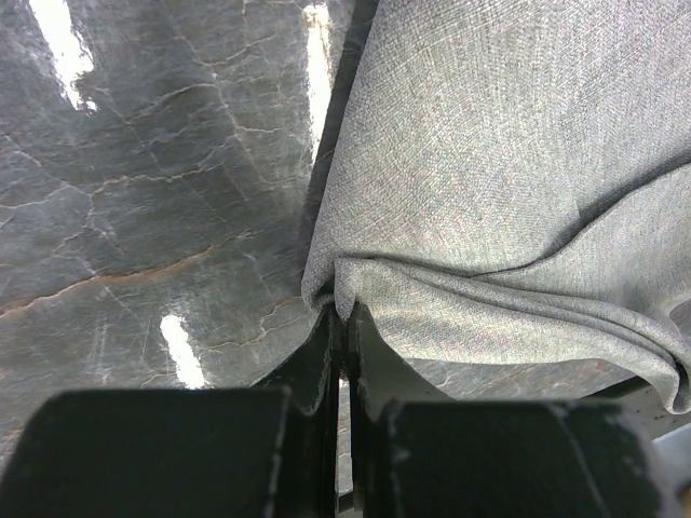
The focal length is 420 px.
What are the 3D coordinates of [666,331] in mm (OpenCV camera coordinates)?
(174, 39, 232)

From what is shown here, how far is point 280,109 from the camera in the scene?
0.365ft

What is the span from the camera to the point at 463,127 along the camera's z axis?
0.454 feet

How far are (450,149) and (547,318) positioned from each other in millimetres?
104

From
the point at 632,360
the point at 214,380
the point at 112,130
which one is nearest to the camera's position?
the point at 112,130

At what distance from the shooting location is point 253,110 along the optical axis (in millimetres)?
109

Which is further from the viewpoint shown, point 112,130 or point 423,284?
point 423,284

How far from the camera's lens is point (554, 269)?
0.19 metres

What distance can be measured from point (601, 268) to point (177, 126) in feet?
0.64

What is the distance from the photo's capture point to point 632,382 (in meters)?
0.32

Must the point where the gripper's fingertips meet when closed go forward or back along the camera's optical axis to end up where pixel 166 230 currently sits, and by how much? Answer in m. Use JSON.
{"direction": "back", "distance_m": 0.031}

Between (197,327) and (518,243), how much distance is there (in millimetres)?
130

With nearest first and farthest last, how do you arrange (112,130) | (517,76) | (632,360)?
(112,130), (517,76), (632,360)

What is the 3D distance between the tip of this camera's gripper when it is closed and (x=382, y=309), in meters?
0.02

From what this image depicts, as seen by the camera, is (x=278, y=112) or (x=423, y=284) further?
(x=423, y=284)

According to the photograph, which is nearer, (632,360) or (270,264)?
(270,264)

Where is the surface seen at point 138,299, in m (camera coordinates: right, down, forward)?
(-0.065, 0.012, 0.128)

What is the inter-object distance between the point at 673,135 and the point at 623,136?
2.8 centimetres

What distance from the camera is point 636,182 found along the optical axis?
0.606 feet

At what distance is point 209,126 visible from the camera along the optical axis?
107mm

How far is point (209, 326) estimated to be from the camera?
14.3 centimetres

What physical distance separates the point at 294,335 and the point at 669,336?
0.688 feet

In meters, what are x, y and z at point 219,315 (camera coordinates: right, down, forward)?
(-0.044, 0.018, 0.142)

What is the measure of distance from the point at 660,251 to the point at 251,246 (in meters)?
0.21

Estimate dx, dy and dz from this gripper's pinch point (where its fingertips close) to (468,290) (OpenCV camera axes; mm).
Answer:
(50, -6, 25)

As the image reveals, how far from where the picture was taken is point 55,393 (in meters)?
0.14

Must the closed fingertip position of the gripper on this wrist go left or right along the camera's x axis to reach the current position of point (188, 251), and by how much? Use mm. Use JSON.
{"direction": "left", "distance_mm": 47}
